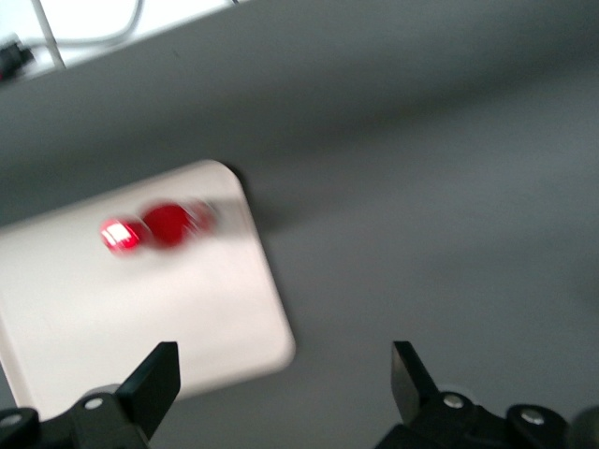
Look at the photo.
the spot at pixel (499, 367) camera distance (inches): 18.0
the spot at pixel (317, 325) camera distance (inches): 18.1
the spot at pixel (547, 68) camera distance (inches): 16.7
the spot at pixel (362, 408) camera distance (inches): 18.3
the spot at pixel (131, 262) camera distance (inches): 18.0
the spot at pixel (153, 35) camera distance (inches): 17.2
